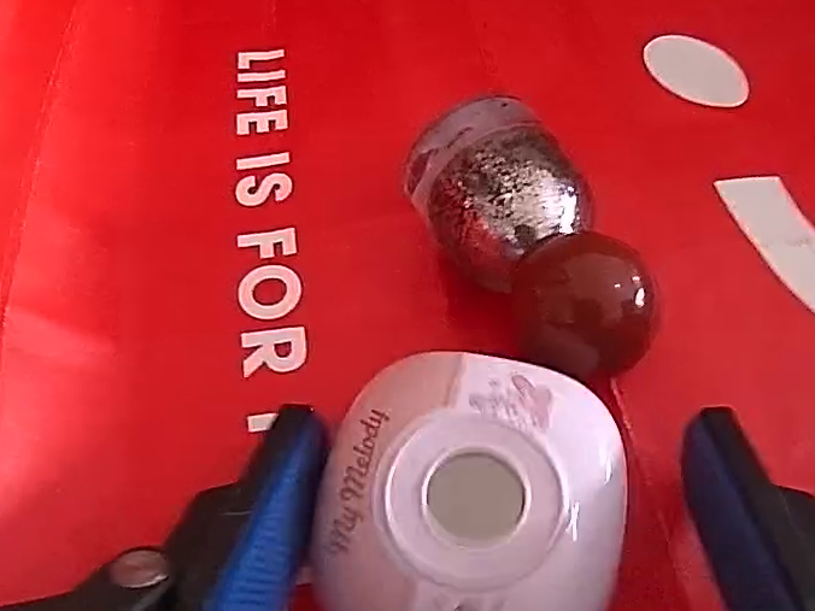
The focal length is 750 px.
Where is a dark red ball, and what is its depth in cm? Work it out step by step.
Location: (584, 303)
Edges: (511, 274), (654, 334)
Size in the image = sqrt((654 - 511)^2 + (334 - 274)^2) = 155 px
True size ≈ 2.7 cm
Depth = focal length * true size / size in the image = 750 * 2.7 / 155 = 13.1 cm
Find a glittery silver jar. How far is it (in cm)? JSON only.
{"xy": [503, 194], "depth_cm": 13.3}
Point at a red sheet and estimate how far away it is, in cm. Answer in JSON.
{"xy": [87, 248], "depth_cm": 13.4}
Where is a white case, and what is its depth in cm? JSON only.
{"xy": [469, 532], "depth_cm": 9.6}
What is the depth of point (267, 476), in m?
0.097
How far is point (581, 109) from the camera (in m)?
0.185
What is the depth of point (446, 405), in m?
0.107
